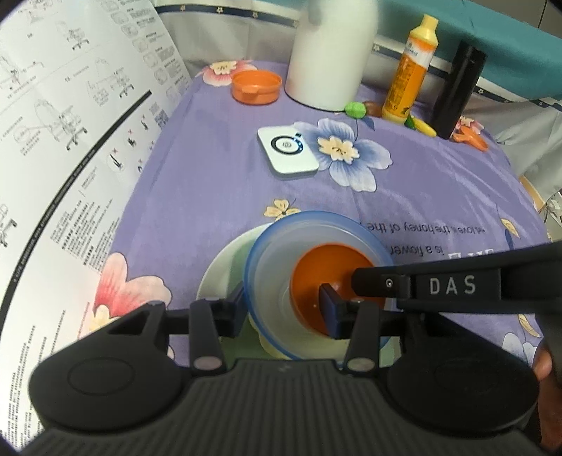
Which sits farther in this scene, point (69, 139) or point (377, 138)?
point (377, 138)

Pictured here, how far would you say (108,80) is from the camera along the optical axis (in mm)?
276

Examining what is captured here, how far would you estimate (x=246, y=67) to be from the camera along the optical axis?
0.483 metres

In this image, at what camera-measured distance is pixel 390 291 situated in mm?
116

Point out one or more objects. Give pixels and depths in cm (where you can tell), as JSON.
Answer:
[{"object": "white jug", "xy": [326, 60], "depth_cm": 36.6}, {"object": "blue bowl", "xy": [270, 280], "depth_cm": 15.1}, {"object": "purple tablecloth", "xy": [210, 175], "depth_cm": 29.9}, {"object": "empty small orange dish", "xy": [256, 85]}]

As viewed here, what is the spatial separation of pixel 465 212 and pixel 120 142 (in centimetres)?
51.1

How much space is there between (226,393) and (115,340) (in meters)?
0.039

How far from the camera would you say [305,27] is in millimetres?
339

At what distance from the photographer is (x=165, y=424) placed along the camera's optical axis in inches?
1.47

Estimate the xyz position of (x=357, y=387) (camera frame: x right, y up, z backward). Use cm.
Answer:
(1.7, -3.9, -5.2)

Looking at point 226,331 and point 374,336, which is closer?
point 374,336

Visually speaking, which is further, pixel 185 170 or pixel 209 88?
pixel 209 88

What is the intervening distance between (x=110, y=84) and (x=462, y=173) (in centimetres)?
61.1

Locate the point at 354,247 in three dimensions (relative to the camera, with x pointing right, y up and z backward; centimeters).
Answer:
(4.6, -1.5, -16.5)

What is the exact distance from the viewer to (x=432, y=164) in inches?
15.50

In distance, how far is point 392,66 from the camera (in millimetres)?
464

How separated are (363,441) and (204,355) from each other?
0.155ft

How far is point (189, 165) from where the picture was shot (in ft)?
1.006
